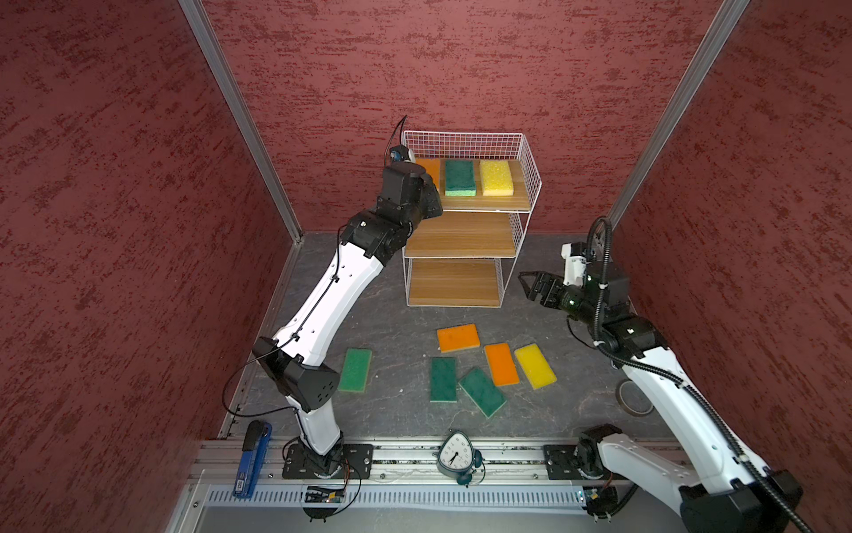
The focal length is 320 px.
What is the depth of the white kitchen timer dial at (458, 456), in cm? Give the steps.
Endpoints: (439, 445), (477, 468)
Real size ≈ 9.9 cm
Size in pixels = √((477 - 439)² + (468 - 445)²) = 44 px
Depth = focal length × real size / size in pixels = 320 × 9.9 / 44 = 72.0 cm
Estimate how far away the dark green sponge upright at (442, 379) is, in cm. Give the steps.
Endpoints: (442, 355), (442, 403)
Real size ≈ 12.5 cm
Size in pixels = 403 - 355 = 48 px
Depth = focal length × real size / size in pixels = 320 × 12.5 / 48 = 83.3 cm
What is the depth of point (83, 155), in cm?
51.3
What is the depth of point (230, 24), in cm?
75.3
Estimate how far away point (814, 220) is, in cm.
57.2
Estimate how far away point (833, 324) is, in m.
0.544
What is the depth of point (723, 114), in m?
0.754
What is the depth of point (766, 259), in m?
0.656
